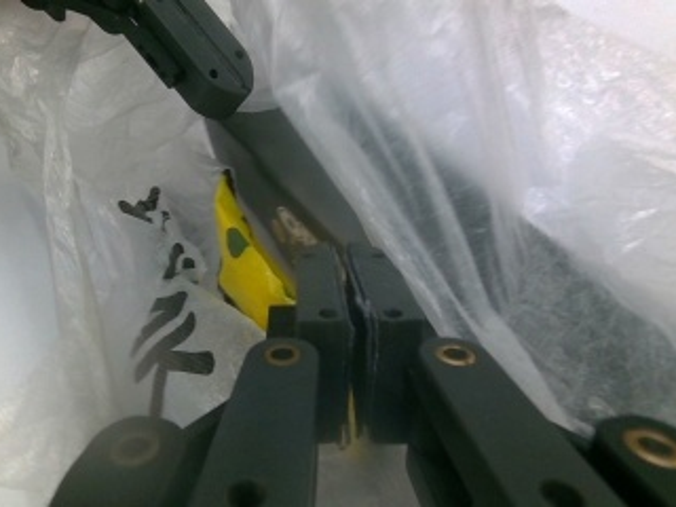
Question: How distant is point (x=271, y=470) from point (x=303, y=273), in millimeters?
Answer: approx. 49 millimeters

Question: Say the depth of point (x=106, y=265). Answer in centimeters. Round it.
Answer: approx. 19 centimeters

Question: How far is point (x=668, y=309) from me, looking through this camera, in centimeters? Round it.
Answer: approx. 17 centimeters

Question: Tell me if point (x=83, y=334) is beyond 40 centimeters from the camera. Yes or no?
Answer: no

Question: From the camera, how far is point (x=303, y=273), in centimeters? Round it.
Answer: approx. 9 centimeters

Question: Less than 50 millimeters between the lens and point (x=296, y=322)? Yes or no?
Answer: no

